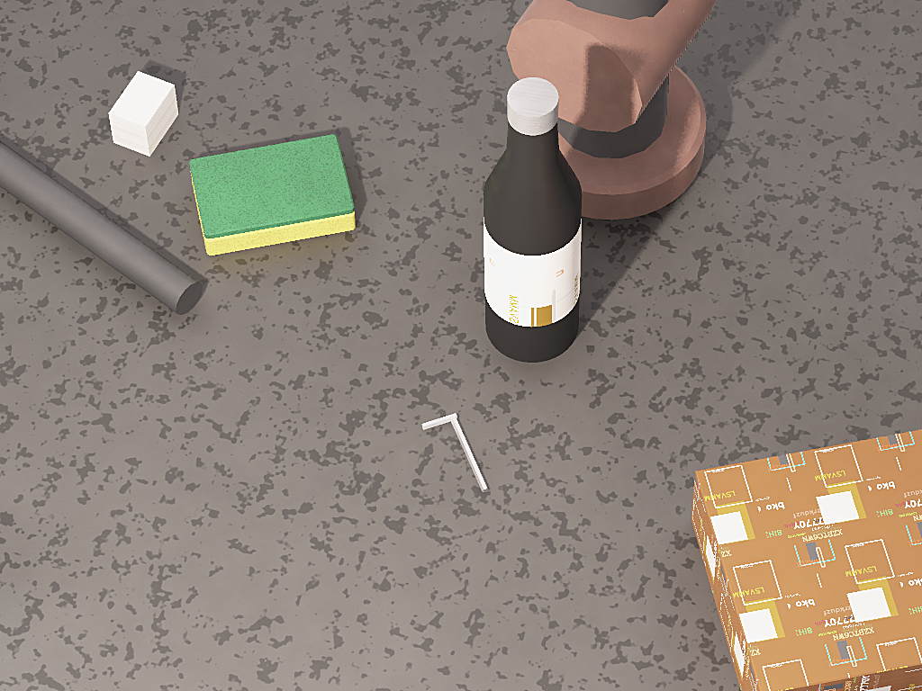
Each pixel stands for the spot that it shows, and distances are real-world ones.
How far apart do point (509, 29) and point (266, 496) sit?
16.03 inches

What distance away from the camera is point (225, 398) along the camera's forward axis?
2046 mm

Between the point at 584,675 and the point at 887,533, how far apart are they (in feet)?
0.652

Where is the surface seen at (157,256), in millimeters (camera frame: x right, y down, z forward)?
(-196, -57, 2081)

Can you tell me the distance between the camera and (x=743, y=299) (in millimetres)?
2084

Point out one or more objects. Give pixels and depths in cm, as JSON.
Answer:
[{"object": "hex key", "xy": [464, 444], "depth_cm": 201.9}, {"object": "bottle", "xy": [532, 233], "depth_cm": 194.5}]

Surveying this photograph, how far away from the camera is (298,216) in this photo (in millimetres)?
2096

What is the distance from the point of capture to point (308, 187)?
211.0cm

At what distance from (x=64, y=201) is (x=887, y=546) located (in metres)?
0.587

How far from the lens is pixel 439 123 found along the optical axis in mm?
2170

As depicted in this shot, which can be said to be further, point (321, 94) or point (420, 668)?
point (321, 94)

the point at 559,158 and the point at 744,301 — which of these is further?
the point at 744,301

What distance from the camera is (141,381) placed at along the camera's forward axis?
2055 mm

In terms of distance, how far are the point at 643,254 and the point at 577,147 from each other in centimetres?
8.2

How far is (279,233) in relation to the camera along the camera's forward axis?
2.104 m

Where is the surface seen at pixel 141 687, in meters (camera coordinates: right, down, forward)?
(-0.191, 0.205, 1.928)

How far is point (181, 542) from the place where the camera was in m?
1.986
